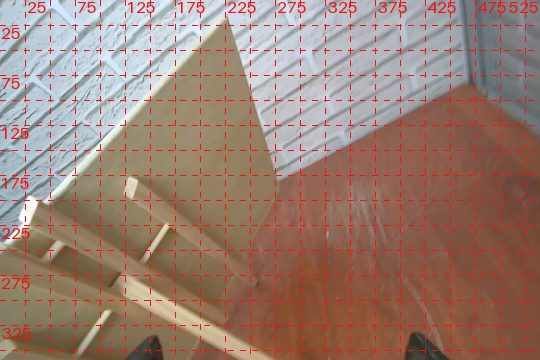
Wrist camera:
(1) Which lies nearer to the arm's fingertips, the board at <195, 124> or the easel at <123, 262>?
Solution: the easel
